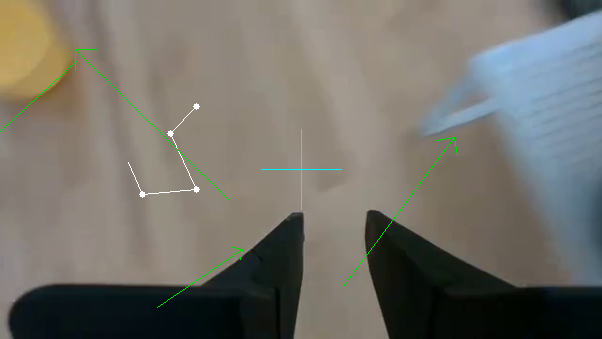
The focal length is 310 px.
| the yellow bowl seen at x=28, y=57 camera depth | 0.35 meters |
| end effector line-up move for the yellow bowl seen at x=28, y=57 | left 0.33 meters, up 0.06 meters |
